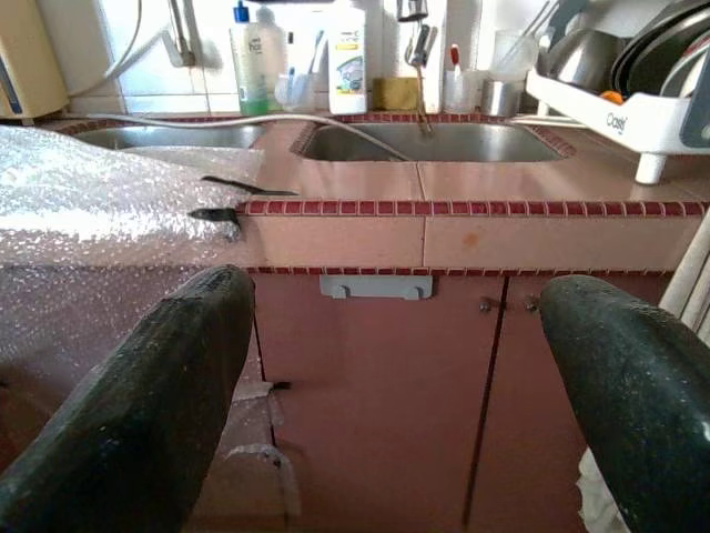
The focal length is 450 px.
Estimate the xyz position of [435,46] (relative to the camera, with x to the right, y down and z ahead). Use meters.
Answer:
(0.142, -0.383, 0.807)

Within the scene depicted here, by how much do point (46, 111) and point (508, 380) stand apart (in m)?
0.933

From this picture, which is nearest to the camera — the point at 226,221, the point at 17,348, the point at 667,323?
the point at 667,323

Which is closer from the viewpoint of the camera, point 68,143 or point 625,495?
point 625,495

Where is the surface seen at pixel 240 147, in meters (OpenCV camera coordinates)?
(-0.223, -0.215, 0.858)

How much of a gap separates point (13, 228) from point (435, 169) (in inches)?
18.58

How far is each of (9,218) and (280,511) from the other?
2.114 feet

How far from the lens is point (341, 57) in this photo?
82.1 cm

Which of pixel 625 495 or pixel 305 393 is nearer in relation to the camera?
pixel 625 495

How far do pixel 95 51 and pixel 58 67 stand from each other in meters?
0.086

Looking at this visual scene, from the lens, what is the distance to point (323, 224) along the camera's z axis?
0.468m

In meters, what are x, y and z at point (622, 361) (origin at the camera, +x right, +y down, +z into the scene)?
(0.042, 0.016, 0.070)

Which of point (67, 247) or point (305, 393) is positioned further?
point (305, 393)

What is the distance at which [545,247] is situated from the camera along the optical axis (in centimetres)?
47.1

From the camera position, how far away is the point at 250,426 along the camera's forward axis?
2.227 ft

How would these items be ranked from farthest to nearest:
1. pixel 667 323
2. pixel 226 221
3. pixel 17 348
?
pixel 17 348 > pixel 226 221 > pixel 667 323

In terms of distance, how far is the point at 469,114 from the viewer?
2.833 ft

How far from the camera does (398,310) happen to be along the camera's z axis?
0.575m

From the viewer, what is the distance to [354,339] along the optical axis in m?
0.598

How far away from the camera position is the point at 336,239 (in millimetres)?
477

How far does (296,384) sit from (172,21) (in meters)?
0.704

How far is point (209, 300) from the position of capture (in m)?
0.077

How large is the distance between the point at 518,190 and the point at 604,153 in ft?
0.697
